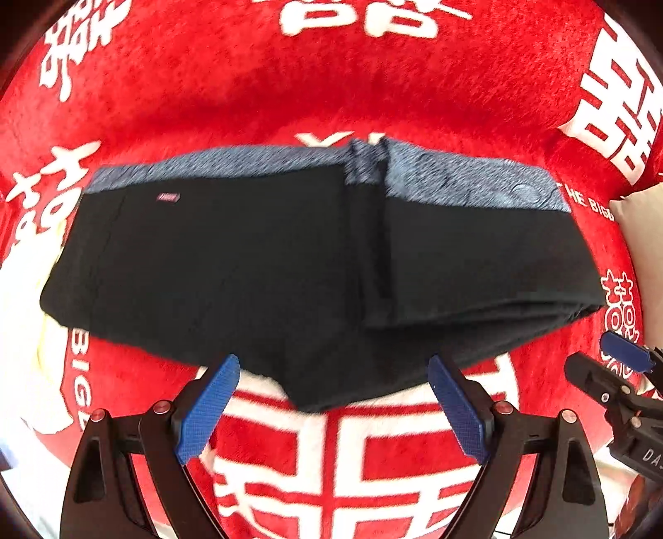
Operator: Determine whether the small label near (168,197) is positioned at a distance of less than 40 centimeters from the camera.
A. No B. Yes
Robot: B
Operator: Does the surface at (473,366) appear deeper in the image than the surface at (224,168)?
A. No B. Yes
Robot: A
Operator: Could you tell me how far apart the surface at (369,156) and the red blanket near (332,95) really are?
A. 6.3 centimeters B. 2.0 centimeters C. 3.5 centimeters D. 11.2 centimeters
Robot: D
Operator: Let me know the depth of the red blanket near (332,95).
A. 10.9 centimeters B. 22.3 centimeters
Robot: B
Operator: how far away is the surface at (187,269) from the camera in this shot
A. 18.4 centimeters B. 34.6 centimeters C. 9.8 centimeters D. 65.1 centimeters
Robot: A
